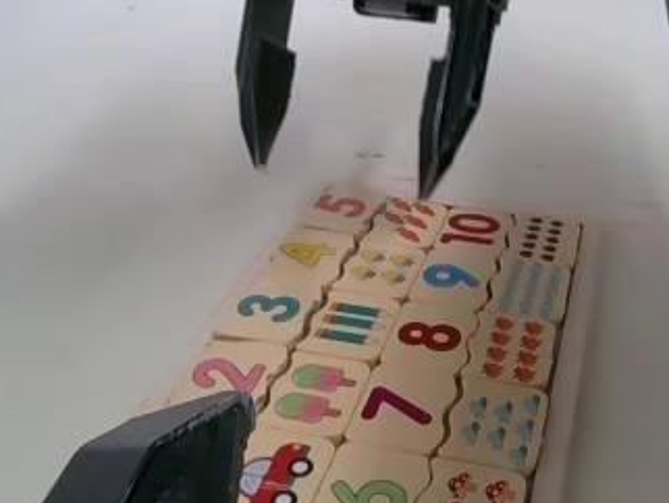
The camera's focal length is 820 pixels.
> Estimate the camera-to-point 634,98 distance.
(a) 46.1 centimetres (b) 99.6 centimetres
a
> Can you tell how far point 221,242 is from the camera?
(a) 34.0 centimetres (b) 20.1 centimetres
a
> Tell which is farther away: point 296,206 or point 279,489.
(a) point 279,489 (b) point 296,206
b
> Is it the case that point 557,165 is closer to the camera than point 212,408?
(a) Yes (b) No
b
